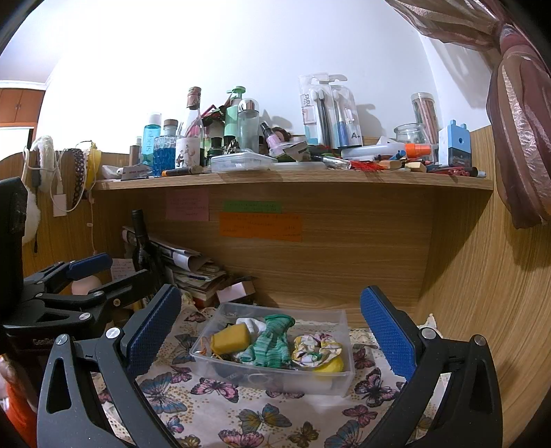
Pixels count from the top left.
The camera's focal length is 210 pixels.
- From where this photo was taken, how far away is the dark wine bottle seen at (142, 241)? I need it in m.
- About 0.388 m.
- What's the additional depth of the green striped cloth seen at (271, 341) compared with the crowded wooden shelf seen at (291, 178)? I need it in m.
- 0.052 m more distance.
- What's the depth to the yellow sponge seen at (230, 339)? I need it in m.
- It's 0.313 m away.
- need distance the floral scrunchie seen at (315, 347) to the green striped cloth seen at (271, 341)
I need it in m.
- roughly 0.072 m
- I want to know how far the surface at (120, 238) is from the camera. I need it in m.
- 0.467 m from the camera.
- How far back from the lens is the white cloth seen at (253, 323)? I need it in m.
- 0.386 m, roughly.
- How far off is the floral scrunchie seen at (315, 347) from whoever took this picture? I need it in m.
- 0.288 m, roughly.
